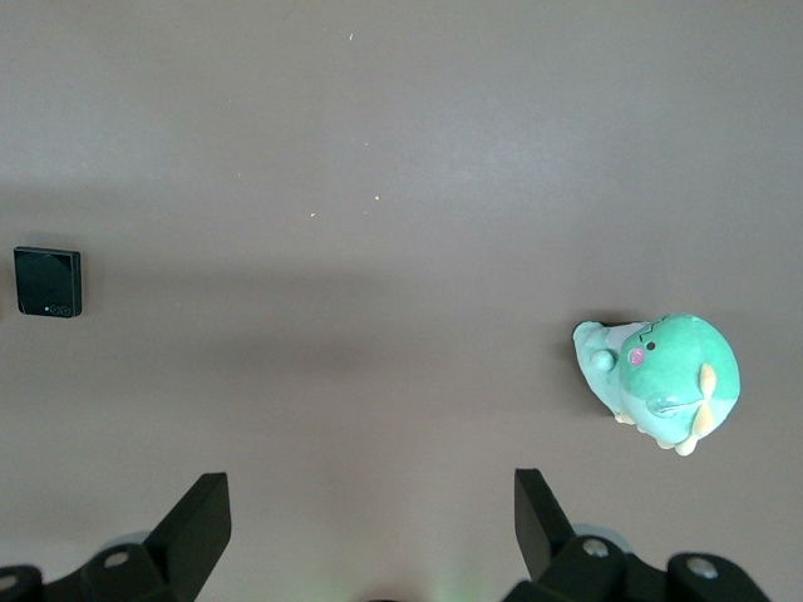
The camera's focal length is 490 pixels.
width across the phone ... 7.6 cm
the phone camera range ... 59.0 cm
